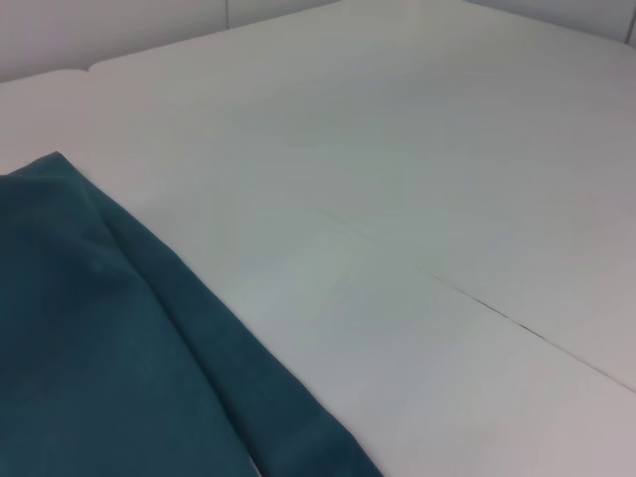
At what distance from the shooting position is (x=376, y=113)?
24.84 inches

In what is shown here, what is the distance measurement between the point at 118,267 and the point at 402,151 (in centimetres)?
28.4

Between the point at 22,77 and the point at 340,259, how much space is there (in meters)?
0.490

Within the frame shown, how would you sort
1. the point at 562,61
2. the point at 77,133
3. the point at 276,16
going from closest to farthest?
the point at 77,133 → the point at 562,61 → the point at 276,16

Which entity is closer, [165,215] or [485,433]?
[485,433]

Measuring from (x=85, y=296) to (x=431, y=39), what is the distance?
63.1 cm

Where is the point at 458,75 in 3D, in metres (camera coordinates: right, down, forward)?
(0.161, -0.199, 0.728)

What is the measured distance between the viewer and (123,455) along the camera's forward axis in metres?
0.290

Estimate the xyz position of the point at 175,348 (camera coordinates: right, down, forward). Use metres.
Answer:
(-0.085, 0.062, 0.347)

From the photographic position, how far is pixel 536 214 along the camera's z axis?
48.1 centimetres

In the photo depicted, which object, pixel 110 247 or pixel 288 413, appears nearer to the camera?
pixel 288 413

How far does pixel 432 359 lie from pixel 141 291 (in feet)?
0.607

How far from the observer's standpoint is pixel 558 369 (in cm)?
34.7

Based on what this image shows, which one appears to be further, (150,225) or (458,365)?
(150,225)

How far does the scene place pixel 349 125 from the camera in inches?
23.78

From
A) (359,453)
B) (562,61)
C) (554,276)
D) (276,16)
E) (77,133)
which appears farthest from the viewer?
(276,16)

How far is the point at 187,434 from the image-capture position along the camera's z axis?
0.300 metres

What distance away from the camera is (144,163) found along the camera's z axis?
0.530 m

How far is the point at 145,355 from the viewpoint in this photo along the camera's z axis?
1.119ft

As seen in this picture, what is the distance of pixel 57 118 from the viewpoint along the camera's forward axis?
598 millimetres

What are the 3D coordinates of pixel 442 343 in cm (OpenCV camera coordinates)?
(7.1, 6.2, 36.1)

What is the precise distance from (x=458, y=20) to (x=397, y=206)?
1.786 feet

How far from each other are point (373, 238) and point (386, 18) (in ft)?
1.887
